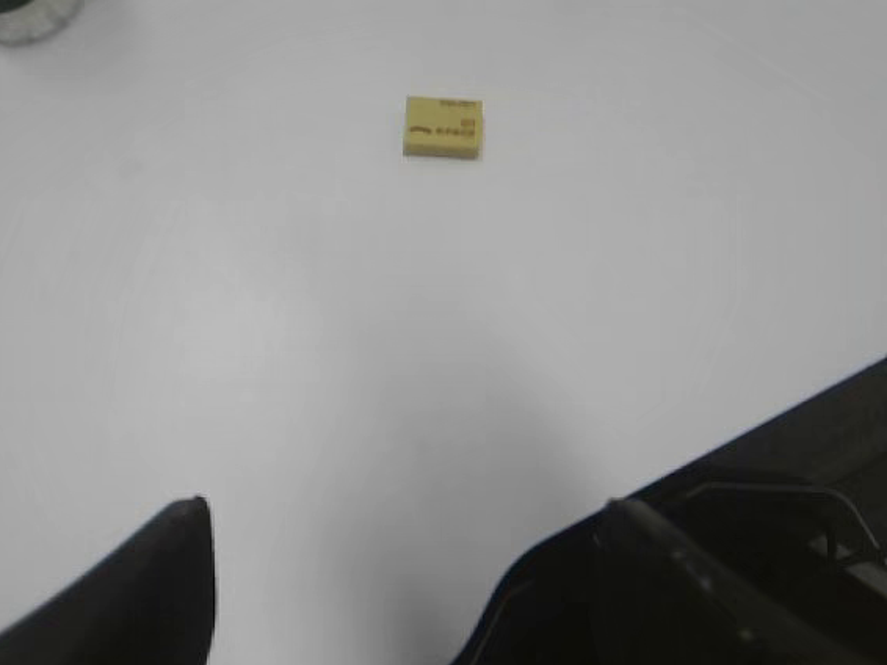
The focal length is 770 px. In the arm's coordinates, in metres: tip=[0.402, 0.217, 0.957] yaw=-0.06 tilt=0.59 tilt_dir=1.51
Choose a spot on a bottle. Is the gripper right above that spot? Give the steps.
Bottle: pixel (11, 24)
Where the gripper would land: (392, 542)
Offset right in the image ~ -0.159 m
Offset up in the image ~ 0.205 m
Image right, in the arm's axes = (cos(yaw), sin(yaw)) = (cos(-0.06), sin(-0.06)) = (0.998, -0.060)
Image up, in the arm's axes = (-sin(yaw), cos(yaw)) = (0.060, 0.998)
Move = offset right * image right + offset up * image up = -0.159 * (0.998, -0.060) + 0.205 * (0.060, 0.998) = (-0.146, 0.214) m
Target = tip + move = (0.402, 0.217) + (-0.146, 0.214) = (0.256, 0.431) m
Length of the move = sqrt((-0.146)**2 + 0.214**2) = 0.259 m
Lined up (within 0.02 m)? 0.259 >= 0.02, so no
